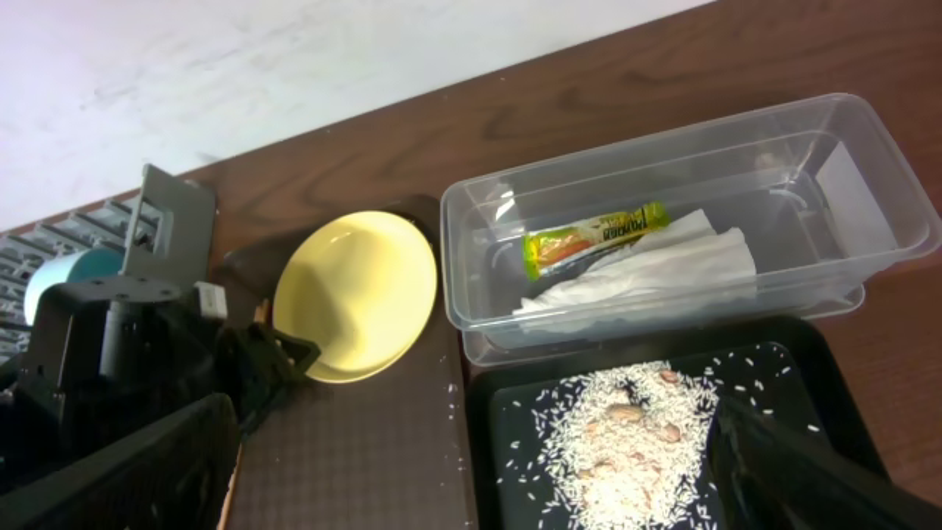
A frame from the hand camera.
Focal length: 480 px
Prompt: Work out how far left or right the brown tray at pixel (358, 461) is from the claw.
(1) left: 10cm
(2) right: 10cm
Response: 1

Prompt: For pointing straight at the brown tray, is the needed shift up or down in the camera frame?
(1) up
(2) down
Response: 2

